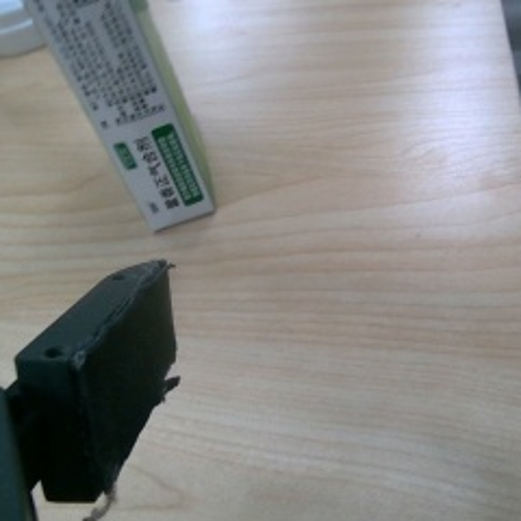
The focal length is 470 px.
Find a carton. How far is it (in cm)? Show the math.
Position in the image: (131, 109)
Edges: (92, 120), (172, 78)
Size in the image = sqrt((172 - 92)**2 + (120 - 78)**2) = 90 px
Actual size ~ 3.0 cm
Distance from the camera = focal length * actual size / size in the image = 470 * 3.0 / 90 = 15.7 cm
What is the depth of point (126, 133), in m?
0.162
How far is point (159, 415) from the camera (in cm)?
14.0
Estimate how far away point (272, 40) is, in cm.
31.1
